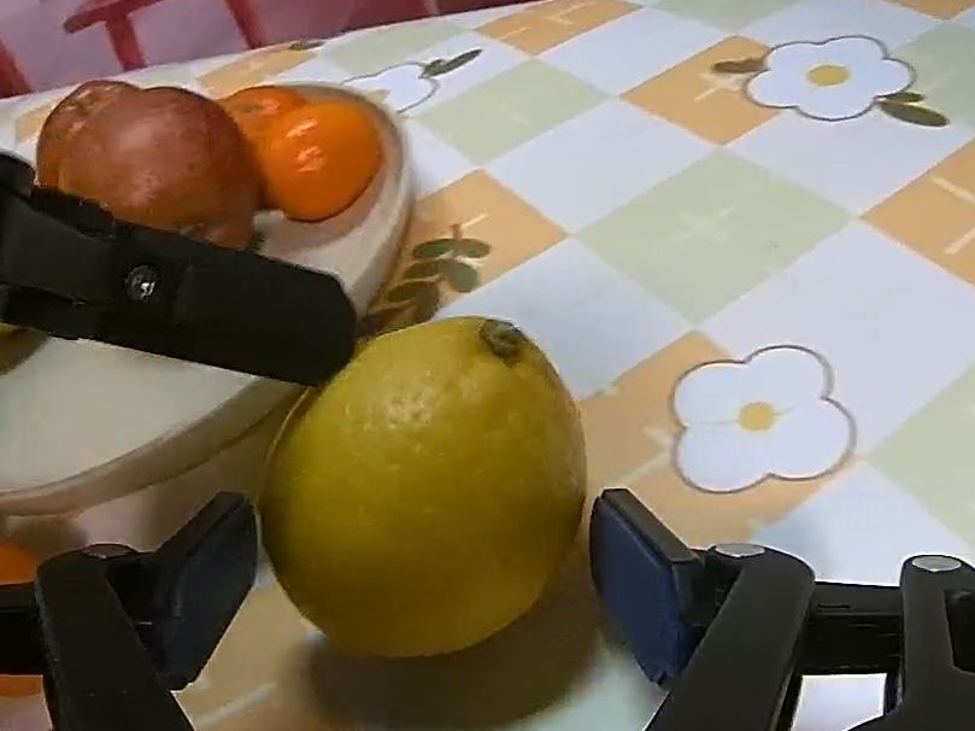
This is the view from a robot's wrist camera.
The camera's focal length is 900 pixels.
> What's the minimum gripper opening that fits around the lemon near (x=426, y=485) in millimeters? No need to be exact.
55 mm
